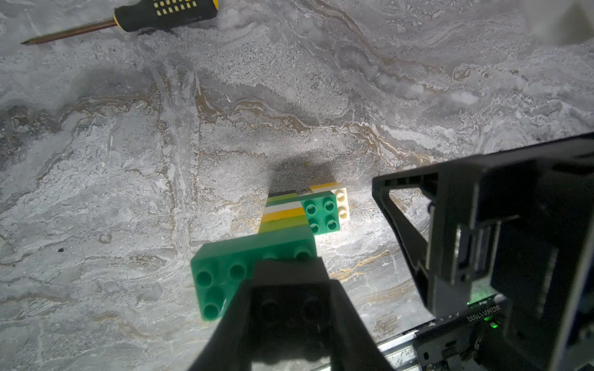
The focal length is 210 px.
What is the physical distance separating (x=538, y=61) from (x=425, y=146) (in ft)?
0.496

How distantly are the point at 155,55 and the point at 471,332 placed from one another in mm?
480

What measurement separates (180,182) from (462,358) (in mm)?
407

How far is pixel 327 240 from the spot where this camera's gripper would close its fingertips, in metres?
0.158

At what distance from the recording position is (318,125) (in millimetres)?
226

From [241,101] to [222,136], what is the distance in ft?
0.132

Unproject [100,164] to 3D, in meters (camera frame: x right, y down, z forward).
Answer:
(-0.204, -0.012, 0.220)

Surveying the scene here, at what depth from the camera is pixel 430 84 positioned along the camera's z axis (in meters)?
0.228

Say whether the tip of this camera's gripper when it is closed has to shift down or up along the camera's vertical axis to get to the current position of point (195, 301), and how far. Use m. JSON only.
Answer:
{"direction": "down", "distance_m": 0.091}

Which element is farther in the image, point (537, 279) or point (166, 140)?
point (166, 140)

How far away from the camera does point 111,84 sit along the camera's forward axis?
8.25 inches

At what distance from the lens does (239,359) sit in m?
0.064

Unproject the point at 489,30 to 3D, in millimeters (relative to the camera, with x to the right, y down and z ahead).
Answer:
(213, -148, 224)

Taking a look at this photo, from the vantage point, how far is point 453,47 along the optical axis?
22.4 centimetres

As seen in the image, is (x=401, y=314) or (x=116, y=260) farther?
(x=401, y=314)

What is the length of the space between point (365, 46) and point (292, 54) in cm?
7.8

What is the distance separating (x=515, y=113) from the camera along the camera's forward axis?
0.238 metres

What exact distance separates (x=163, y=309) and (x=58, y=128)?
0.215 m

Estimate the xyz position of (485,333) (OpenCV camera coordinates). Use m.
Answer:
(0.242, 0.185, 0.260)

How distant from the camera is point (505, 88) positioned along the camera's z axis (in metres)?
0.233

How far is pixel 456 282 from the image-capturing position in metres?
0.090

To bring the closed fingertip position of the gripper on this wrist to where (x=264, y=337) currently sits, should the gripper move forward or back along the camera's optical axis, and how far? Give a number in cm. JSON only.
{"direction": "back", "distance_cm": 2.0}

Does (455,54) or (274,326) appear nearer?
(274,326)

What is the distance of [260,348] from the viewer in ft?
0.248

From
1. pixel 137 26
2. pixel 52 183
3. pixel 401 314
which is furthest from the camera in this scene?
pixel 401 314

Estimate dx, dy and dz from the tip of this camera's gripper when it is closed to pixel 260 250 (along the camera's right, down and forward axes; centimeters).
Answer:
(-1.5, -1.8, 0.2)

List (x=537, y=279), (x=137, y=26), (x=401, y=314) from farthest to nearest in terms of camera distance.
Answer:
(x=401, y=314), (x=137, y=26), (x=537, y=279)
